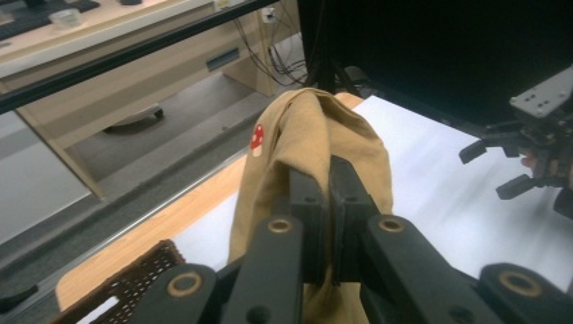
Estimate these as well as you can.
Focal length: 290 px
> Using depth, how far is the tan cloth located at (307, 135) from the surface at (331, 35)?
Approximately 1.593 metres.
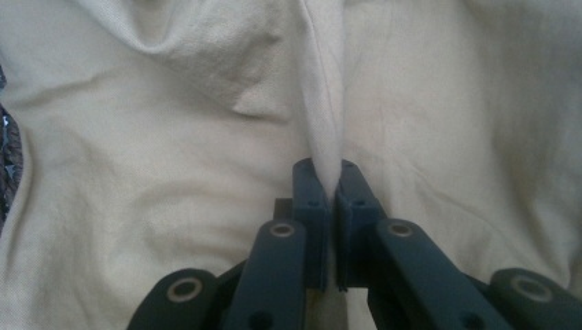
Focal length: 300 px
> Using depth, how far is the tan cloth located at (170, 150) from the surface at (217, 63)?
Approximately 0.052 metres.
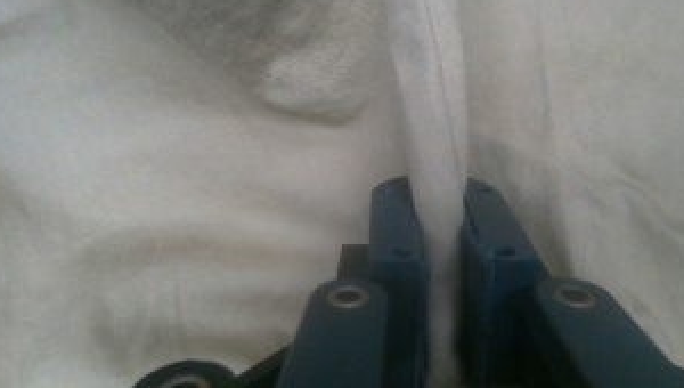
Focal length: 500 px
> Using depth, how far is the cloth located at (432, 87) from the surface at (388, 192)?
Approximately 0.023 metres.
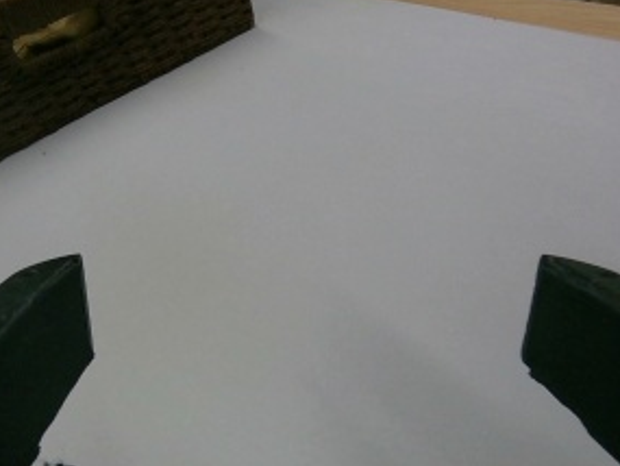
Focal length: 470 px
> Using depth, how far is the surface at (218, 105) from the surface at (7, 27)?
Approximately 0.172 metres.
